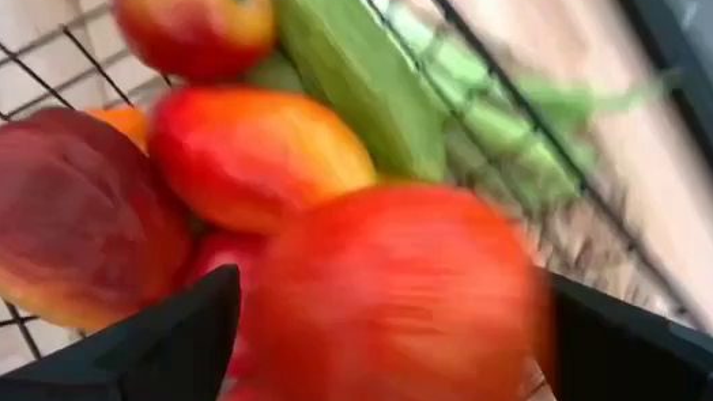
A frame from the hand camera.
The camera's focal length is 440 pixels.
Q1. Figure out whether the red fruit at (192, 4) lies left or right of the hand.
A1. My answer: left.

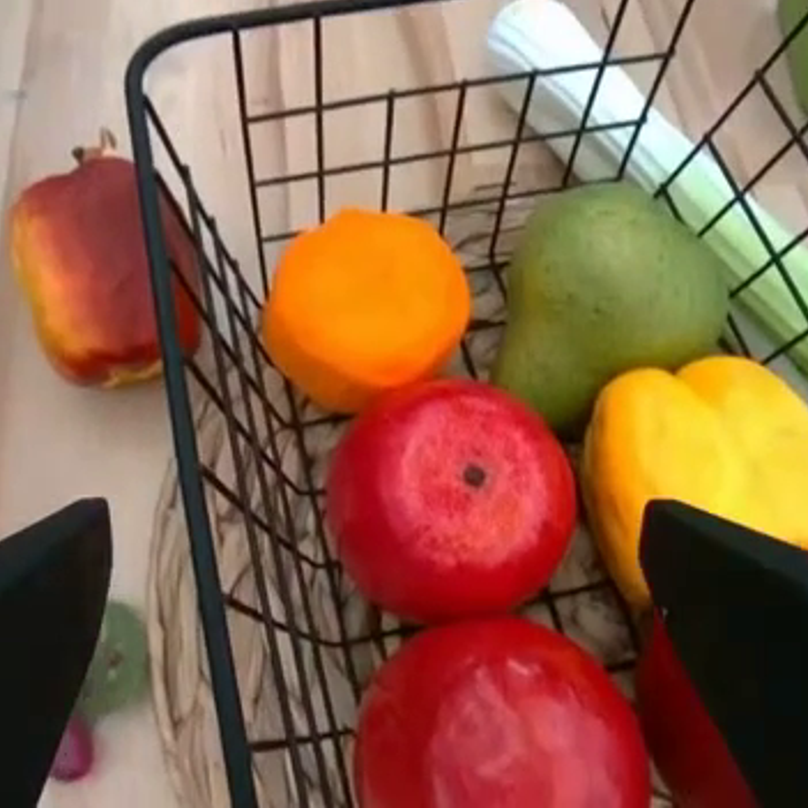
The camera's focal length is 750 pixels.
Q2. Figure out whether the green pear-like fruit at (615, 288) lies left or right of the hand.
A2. My answer: right.

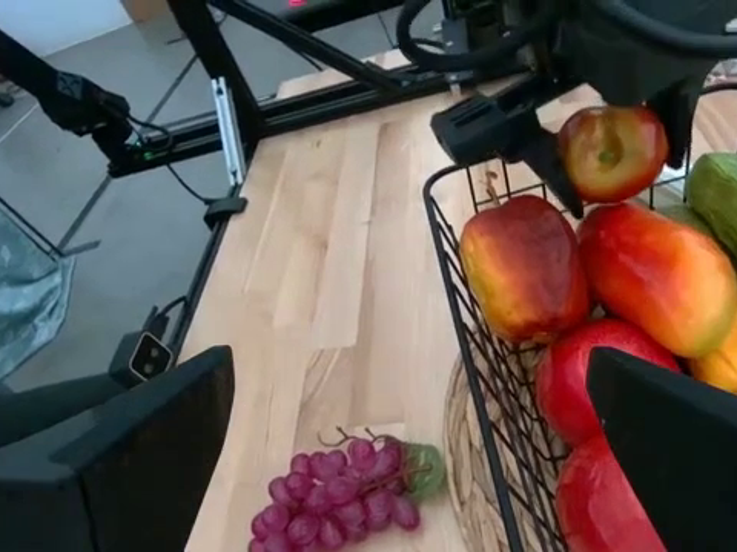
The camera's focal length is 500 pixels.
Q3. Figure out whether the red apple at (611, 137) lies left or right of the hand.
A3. My answer: right.

